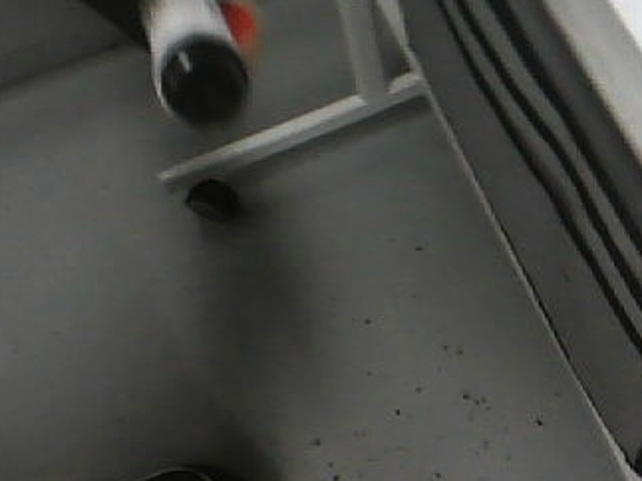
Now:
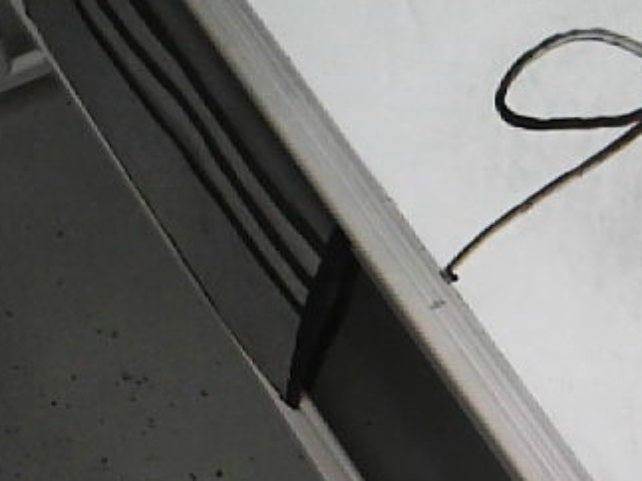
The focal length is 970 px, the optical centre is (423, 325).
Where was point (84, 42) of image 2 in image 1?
[466, 83]
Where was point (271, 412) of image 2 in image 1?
[606, 455]
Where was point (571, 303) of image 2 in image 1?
out of view
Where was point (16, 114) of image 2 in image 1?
[391, 131]
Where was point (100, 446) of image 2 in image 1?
[435, 460]
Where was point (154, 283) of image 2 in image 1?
[500, 303]
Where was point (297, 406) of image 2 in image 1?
out of view
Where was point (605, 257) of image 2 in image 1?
out of view
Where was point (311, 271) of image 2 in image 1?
out of view
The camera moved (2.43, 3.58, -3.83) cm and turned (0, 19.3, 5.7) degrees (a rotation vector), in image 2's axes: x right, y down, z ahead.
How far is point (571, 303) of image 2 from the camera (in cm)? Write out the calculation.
Match in image 1: out of view, so can't triangulate
Depth ≈ 30.5 cm
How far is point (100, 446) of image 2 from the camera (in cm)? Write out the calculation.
Match in image 1: (435, 460)
Lens distortion: small
Without the rotation = (435, 460) rotated by (0, -19.3, -5.7) degrees = (112, 482)
Disparity in y = 482 - 446 = 36 px
Pixels from centre = 482 - 325 = 157 px
Depth = (focal length * move down - pixels from centre * move ahead) / disparity = (970 * 3.58 - 157 * (-3.83)) / 36 = (3472.6 - (-601.31)) / 36 = 4073.91 / 36 = 113.2 cm
